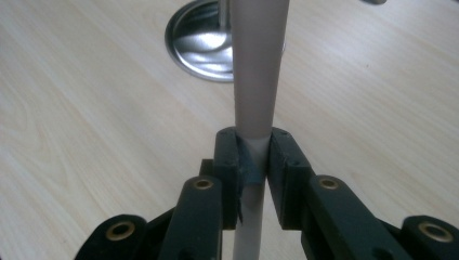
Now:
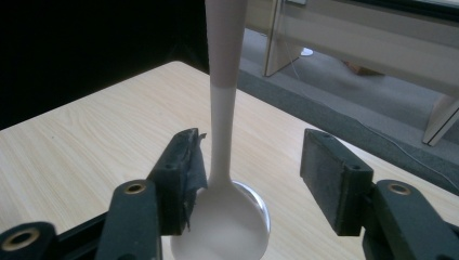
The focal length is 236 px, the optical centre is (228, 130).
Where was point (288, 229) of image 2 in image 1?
[305, 49]
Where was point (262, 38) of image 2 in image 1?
out of view
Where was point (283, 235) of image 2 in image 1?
[298, 55]
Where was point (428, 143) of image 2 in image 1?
out of view
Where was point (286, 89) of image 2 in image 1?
out of view
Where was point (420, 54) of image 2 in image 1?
out of view
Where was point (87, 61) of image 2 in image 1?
out of view
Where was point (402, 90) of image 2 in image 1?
out of view
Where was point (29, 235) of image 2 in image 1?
on the gripper
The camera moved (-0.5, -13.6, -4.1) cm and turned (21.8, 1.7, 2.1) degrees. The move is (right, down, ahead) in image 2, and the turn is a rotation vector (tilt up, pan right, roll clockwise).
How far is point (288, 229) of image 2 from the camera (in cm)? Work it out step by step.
Match in image 1: (305, 49)
Lens distortion: small
Corrected for the turn = (305, 49) rotated by (-21.8, -1.7, -2.1) degrees = (292, 140)
Shift in y = 140 - 229 = -89 px
Pixels from centre = 140 - 130 = 10 px
Depth = (focal length · move down - pixels from centre · move ahead) / shift = (236 · (-13.6) - 10 · (-4.1)) / (-89) = (-3209.6 - (-41)) / (-89) = -3168.6 / (-89) = 35.6 cm
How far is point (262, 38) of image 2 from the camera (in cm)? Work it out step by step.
Match in image 1: out of view, so can't triangulate
Depth ≈ 266.1 cm
